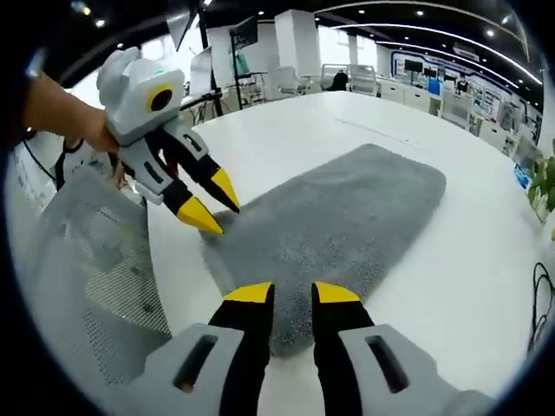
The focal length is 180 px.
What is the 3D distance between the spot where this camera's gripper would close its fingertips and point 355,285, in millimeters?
71

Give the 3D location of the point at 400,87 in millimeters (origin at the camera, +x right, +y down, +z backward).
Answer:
(1616, -1639, -1842)

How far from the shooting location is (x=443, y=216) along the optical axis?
0.667ft

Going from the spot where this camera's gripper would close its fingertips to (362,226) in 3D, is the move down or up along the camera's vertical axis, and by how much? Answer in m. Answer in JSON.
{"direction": "up", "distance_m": 0.025}

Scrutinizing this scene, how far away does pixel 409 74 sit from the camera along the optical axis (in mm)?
3469

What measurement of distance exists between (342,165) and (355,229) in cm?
14.5

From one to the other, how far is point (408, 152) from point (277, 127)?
360mm

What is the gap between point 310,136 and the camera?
0.432 meters

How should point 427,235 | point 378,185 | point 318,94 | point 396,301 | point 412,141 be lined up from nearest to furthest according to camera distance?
point 396,301, point 427,235, point 378,185, point 412,141, point 318,94

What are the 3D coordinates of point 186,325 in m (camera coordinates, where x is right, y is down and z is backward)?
(-0.103, 0.128, -0.137)

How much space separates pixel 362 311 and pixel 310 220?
161 millimetres

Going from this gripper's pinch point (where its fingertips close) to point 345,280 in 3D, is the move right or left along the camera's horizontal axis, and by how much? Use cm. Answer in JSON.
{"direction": "right", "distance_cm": 4.8}

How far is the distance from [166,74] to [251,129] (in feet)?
1.420

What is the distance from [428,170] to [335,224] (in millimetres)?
262

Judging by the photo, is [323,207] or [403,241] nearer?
[403,241]

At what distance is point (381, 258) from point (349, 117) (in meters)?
0.522

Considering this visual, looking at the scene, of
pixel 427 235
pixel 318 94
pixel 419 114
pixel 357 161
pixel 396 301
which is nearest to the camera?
pixel 396 301

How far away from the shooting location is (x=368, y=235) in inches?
7.99

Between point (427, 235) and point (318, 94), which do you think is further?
point (318, 94)

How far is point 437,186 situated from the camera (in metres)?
0.252

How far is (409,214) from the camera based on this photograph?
0.217 metres

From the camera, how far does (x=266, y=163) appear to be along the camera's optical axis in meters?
0.348

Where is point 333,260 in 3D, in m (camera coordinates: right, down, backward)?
(0.050, 0.062, -0.185)

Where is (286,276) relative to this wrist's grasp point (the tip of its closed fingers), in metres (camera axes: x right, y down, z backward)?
(-0.011, 0.021, -0.048)

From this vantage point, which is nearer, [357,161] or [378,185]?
[378,185]

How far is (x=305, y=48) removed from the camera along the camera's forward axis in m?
3.156

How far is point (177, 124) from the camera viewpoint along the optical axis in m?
0.170
